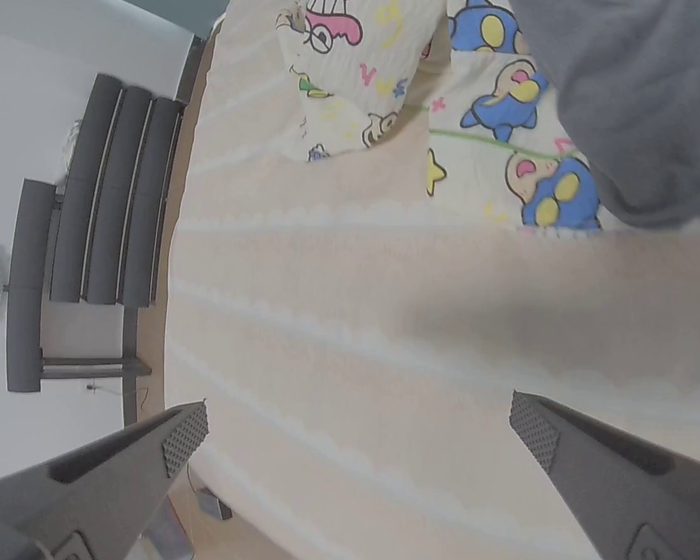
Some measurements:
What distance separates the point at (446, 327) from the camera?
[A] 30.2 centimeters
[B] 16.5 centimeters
[B] 16.5 centimeters
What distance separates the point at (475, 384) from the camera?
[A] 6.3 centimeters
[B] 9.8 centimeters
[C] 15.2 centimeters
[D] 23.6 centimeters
[C] 15.2 centimeters
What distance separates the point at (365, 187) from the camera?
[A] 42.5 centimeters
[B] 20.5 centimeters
[B] 20.5 centimeters
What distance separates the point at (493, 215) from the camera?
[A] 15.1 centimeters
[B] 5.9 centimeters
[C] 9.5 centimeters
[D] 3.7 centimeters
[A] 15.1 centimeters
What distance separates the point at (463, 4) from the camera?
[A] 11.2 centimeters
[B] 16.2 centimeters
[A] 11.2 centimeters
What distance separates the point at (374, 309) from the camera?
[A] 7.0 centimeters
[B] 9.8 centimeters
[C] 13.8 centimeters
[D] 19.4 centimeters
[D] 19.4 centimeters
